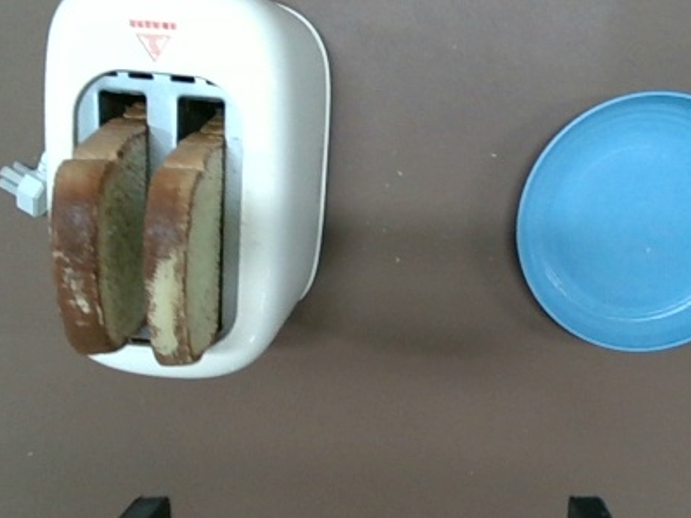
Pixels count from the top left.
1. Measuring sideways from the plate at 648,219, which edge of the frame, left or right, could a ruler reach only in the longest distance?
Left
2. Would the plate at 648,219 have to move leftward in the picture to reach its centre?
Yes
